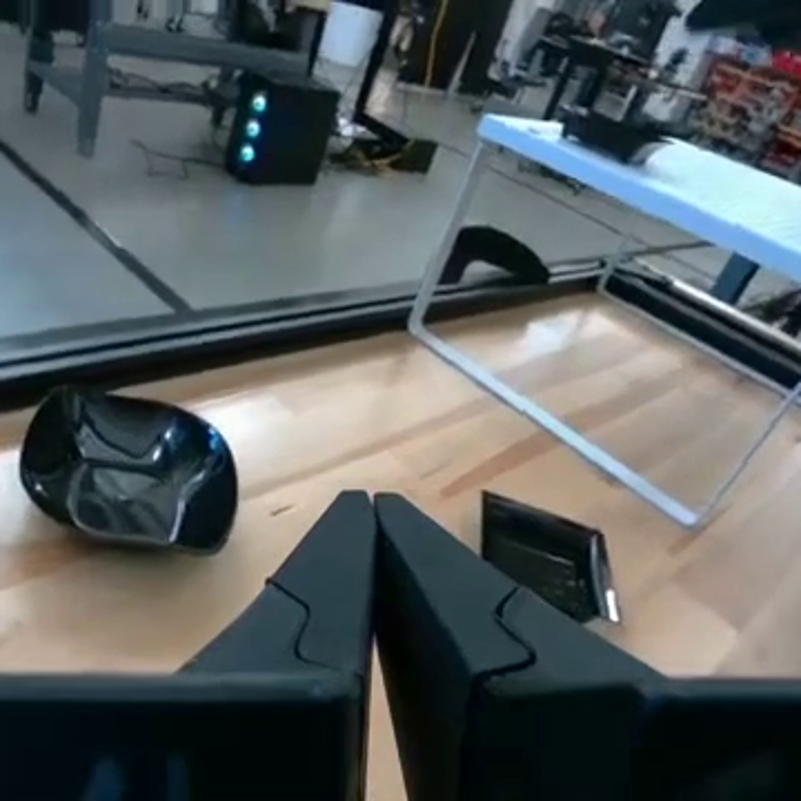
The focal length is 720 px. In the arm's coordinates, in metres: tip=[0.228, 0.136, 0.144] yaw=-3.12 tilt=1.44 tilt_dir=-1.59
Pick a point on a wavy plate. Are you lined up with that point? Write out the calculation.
Wavy plate: at (127, 463)
Going straight down, the gripper lands: below the image
Error right in the image ≈ -0.056 m
Error up in the image ≈ 0.164 m
Image right, in the arm's axes = (cos(yaw), sin(yaw)) = (cos(-3.12), sin(-3.12)) = (-1.000, -0.022)
Image up, in the arm's axes = (-sin(yaw), cos(yaw)) = (0.022, -1.000)
Move = error right * image right + error up * image up = -0.056 * (-1.000, -0.022) + 0.164 * (0.022, -1.000) = (0.060, -0.163) m
New position = tip + move = (0.228, 0.136) + (0.060, -0.163) = (0.288, -0.027) m
Length of the move = sqrt(0.060^2 + (-0.163)^2) = 0.174 m
Lined up (within 0.02 m)? 0.174 >= 0.02, so no
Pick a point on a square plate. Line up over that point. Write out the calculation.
Square plate: at (550, 552)
Going straight down, the gripper lands: below the image
Error right in the image ≈ 0.141 m
Error up in the image ≈ 0.181 m
Image right, in the arm's axes = (cos(yaw), sin(yaw)) = (cos(-3.12), sin(-3.12)) = (-1.000, -0.022)
Image up, in the arm's axes = (-sin(yaw), cos(yaw)) = (0.022, -1.000)
Move = error right * image right + error up * image up = 0.141 * (-1.000, -0.022) + 0.181 * (0.022, -1.000) = (-0.137, -0.184) m
New position = tip + move = (0.228, 0.136) + (-0.137, -0.184) = (0.091, -0.048) m
Length of the move = sqrt((-0.137)^2 + (-0.184)^2) = 0.229 m
Lined up before the move (within 0.02 m)? 0.229 >= 0.02, so no
